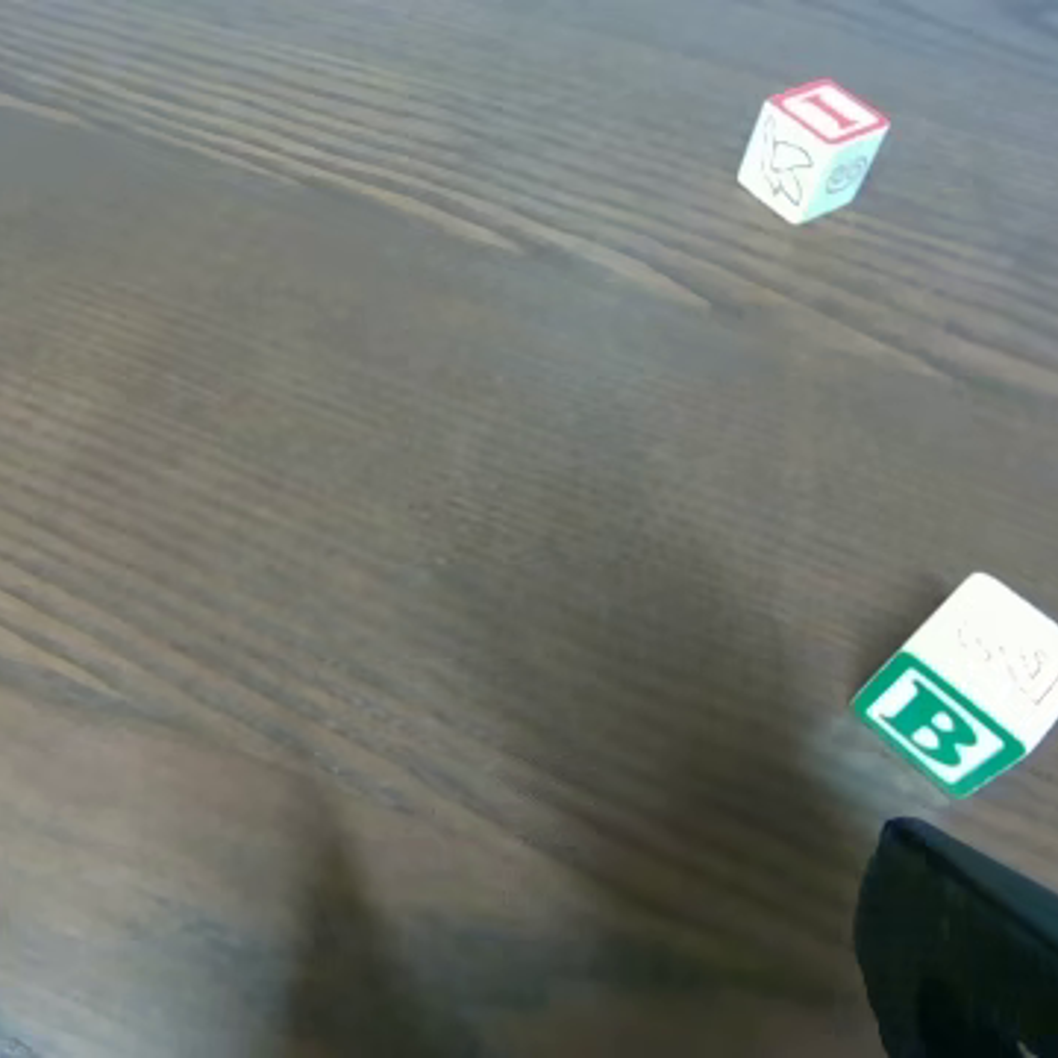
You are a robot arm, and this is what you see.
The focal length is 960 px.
Operator: Can you estimate how wide the pale cube near column 815, row 136 actually is, in mm? Leave out the unit.
Robot: 42
